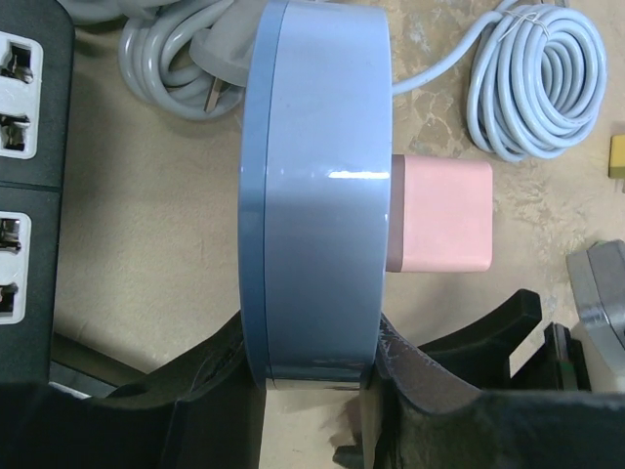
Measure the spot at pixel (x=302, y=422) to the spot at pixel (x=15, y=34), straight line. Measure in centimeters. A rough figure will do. Approximately 24 cm
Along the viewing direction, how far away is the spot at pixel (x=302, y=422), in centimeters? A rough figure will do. Approximately 27 cm
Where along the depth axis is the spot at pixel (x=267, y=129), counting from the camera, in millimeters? Approximately 81 mm
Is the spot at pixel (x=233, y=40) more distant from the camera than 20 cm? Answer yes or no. No
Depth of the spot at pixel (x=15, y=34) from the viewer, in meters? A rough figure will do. Approximately 0.12 m
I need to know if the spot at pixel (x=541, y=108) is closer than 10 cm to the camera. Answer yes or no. No
